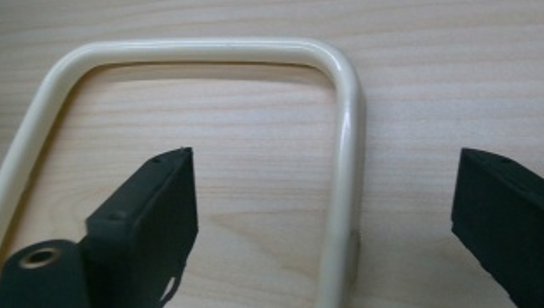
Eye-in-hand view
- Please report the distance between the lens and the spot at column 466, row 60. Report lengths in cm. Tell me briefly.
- The spot at column 466, row 60 appears at a camera distance of 14.7 centimeters.
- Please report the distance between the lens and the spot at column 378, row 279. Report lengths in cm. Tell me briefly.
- The spot at column 378, row 279 appears at a camera distance of 12.9 centimeters.
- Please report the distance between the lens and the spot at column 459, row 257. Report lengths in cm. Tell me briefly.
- The spot at column 459, row 257 appears at a camera distance of 12.4 centimeters.
